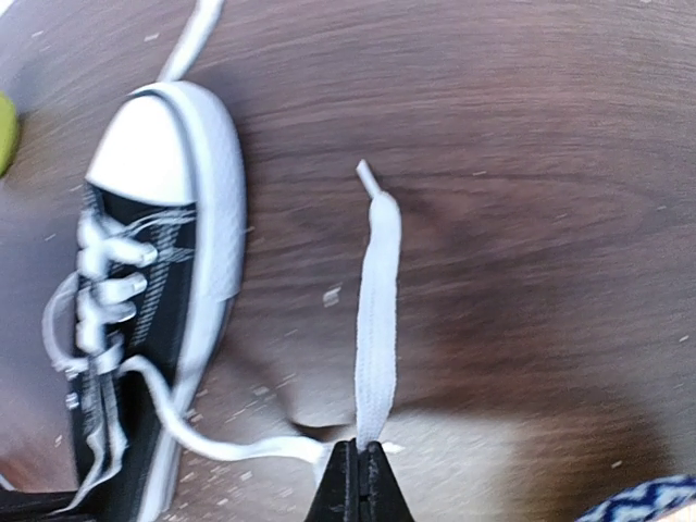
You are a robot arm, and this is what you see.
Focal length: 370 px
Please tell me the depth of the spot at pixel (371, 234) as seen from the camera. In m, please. 0.142 m
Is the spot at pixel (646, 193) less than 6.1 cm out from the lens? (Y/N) N
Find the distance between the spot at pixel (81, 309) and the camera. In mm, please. 136 mm
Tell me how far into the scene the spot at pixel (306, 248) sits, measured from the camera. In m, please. 0.153 m
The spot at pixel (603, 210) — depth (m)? 0.121 m
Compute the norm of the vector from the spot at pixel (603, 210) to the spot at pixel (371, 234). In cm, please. 9.4 cm
